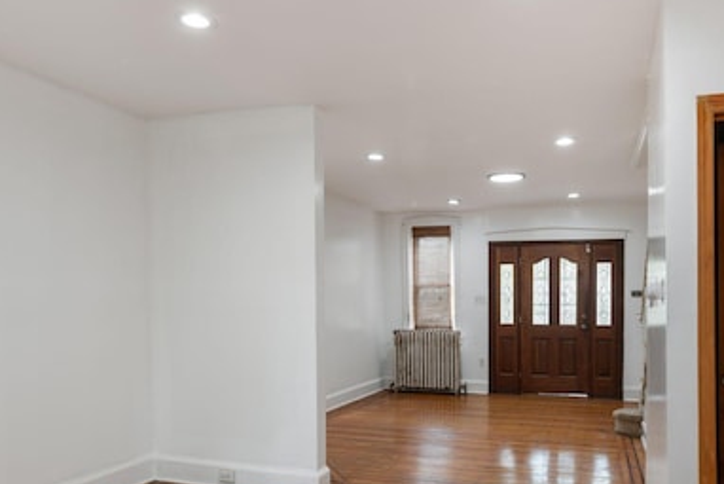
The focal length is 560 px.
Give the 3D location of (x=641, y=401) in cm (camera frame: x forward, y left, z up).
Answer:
(608, -327, -186)

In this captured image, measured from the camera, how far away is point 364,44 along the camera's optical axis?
3022 mm

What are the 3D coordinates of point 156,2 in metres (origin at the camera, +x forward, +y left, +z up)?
(2.71, 0.90, 1.05)

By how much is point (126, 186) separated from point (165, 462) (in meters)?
2.04

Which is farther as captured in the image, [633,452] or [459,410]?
[459,410]

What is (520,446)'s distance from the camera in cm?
488

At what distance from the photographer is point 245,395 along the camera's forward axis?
399 centimetres

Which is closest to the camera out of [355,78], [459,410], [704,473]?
[704,473]

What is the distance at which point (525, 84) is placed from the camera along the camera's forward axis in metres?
3.48

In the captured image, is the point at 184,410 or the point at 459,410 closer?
the point at 184,410

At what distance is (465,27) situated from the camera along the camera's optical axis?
2.80 meters

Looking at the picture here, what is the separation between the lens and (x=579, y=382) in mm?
7372

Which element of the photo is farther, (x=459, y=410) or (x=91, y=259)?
(x=459, y=410)

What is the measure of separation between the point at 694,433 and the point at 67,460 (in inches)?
143

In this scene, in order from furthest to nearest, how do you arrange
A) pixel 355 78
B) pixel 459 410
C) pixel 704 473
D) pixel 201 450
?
pixel 459 410 > pixel 201 450 > pixel 355 78 > pixel 704 473

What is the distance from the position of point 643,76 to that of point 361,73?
5.49 ft

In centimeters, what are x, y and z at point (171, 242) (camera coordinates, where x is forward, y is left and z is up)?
(432, 139, -2)

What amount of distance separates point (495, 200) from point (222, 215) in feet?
14.1

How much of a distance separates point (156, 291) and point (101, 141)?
1106 millimetres

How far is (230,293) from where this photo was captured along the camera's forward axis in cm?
411

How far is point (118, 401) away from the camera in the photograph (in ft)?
13.2

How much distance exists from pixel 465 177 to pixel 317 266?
2.75m

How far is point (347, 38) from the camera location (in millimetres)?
2970
